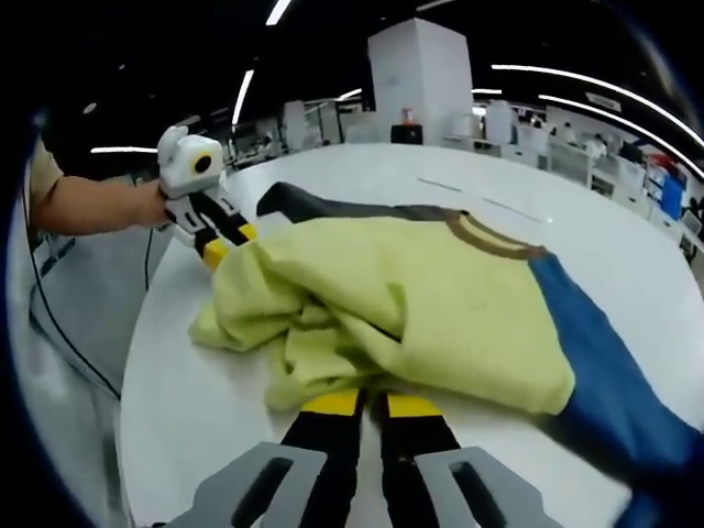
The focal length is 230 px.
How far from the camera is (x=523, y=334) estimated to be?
10.8 cm

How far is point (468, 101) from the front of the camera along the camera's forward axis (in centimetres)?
237.7

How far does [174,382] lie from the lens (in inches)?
4.71

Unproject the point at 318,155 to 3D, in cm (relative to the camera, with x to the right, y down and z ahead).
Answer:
(-22.9, -65.0, 108.2)

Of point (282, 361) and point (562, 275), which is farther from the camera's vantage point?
point (562, 275)

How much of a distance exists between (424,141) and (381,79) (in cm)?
140.4

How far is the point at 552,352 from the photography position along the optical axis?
9.5 centimetres

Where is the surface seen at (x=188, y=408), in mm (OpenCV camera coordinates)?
(-112, 83, 103)

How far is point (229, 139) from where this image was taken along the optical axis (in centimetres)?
428.6

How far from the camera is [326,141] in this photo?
15.555 feet

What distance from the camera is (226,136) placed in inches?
167.29

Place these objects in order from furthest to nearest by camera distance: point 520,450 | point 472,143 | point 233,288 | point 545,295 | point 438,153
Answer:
point 472,143
point 438,153
point 545,295
point 233,288
point 520,450

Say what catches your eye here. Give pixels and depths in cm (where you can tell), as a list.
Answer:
- rumpled hem (329,378): 11.0 cm
- blue sleeve (600,362)

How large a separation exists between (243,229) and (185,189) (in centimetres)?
8.8

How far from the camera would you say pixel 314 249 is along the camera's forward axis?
13.2 cm

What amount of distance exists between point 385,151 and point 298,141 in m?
4.951

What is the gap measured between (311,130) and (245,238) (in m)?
5.736

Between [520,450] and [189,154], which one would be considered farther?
[189,154]
